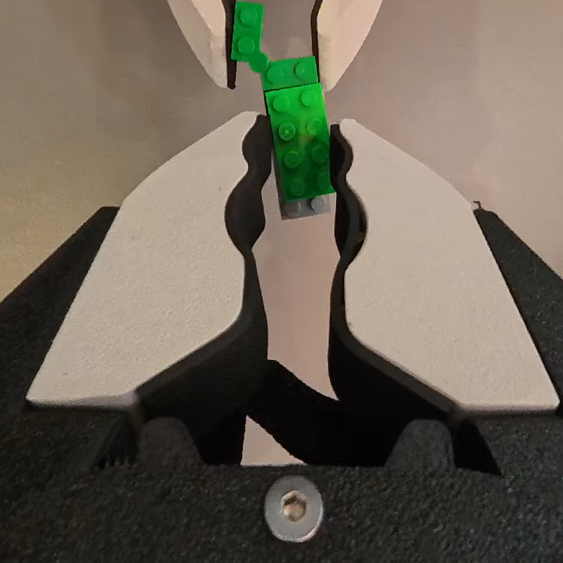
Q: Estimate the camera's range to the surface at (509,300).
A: The depth is 7.8 cm.
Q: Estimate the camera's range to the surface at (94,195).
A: The depth is 21.6 cm.
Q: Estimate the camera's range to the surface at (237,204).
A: The depth is 9.6 cm.
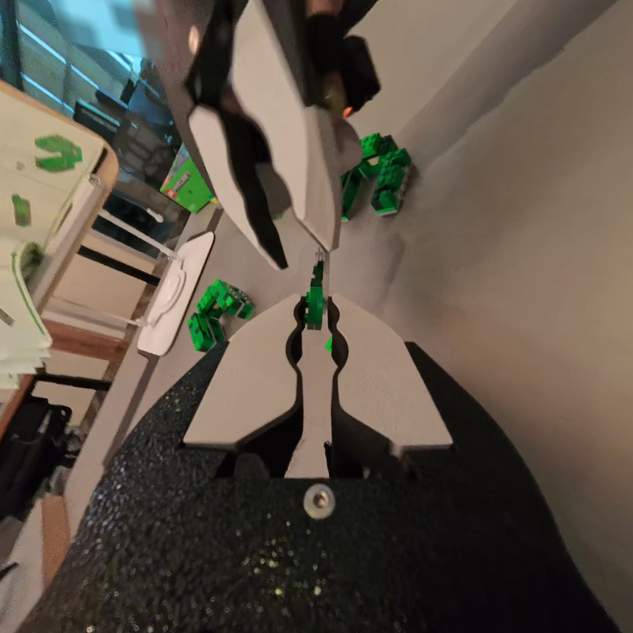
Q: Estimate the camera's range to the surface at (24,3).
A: The depth is 386.8 cm.
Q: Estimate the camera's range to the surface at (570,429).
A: The depth is 10.8 cm.
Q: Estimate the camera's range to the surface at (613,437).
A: The depth is 10.0 cm.
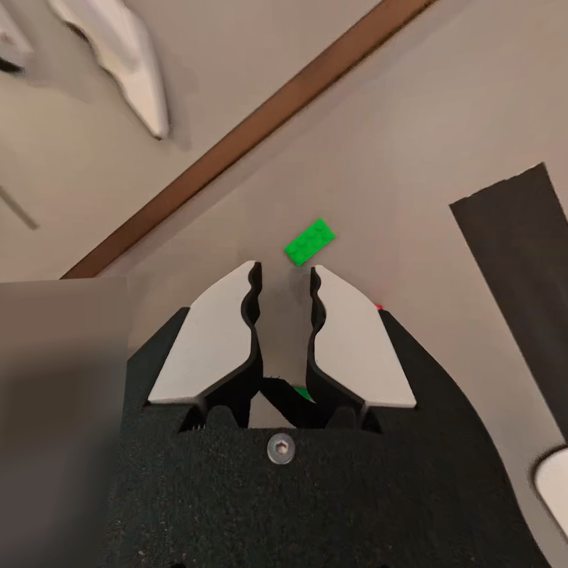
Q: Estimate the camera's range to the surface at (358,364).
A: The depth is 7.2 cm.
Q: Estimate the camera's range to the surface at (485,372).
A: The depth is 16.4 cm.
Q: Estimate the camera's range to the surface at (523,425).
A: The depth is 16.8 cm.
